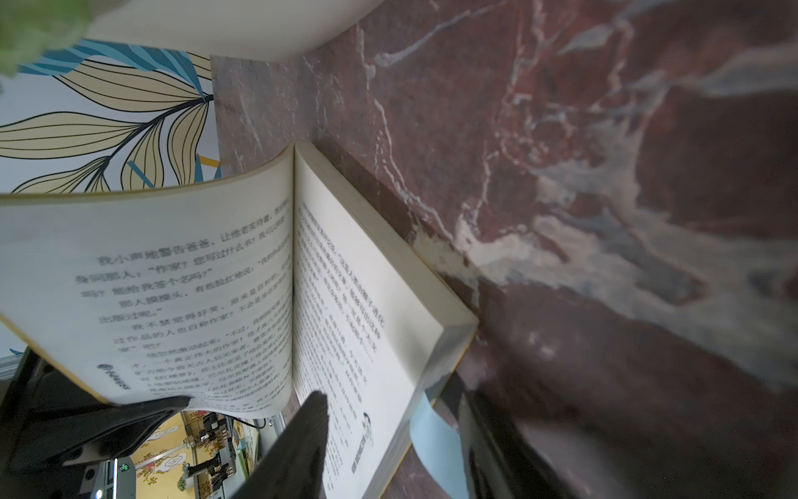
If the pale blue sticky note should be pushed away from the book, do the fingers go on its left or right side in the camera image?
left
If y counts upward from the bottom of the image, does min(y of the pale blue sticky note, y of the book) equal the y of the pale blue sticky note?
yes
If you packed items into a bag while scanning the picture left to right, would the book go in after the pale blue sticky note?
no
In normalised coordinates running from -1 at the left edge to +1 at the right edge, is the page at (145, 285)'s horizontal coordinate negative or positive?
negative
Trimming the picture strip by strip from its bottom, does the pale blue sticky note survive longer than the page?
no
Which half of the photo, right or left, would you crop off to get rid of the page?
left
